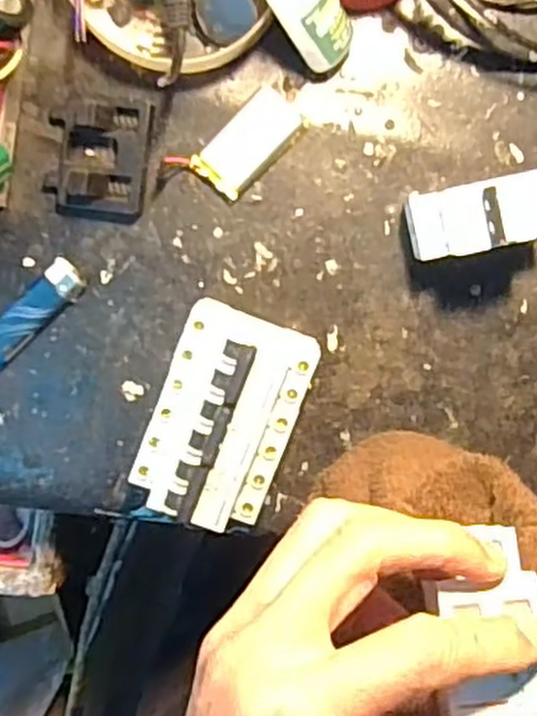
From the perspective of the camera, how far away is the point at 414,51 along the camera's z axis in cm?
44.3

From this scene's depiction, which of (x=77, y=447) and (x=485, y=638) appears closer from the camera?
(x=485, y=638)

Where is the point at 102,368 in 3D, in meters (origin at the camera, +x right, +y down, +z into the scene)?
(-0.102, 0.004, 0.491)

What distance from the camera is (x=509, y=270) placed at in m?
0.466

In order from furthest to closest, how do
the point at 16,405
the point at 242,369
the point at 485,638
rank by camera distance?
the point at 16,405 > the point at 242,369 > the point at 485,638

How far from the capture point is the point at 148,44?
444 mm

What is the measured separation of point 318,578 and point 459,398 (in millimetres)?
260

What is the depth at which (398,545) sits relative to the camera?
0.831 feet

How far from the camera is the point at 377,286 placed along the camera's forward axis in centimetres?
47.0

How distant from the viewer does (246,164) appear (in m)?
0.456

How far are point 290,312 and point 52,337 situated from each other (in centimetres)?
14.7

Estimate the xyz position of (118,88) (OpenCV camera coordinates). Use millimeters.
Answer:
(-90, -165, 456)

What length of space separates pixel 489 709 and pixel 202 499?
8.19 inches

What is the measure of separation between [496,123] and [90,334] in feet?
0.937

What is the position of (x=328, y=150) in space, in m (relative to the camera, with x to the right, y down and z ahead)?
(0.037, -0.129, 0.456)

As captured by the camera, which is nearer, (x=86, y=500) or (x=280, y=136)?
(x=280, y=136)

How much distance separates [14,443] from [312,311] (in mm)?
204

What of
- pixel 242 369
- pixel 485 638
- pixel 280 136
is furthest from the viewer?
pixel 280 136

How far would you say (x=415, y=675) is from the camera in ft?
0.759

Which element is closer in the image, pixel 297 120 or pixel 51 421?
pixel 297 120

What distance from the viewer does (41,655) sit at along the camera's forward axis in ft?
3.817

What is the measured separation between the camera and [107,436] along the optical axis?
501mm

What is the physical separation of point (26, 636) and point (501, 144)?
3.343 feet
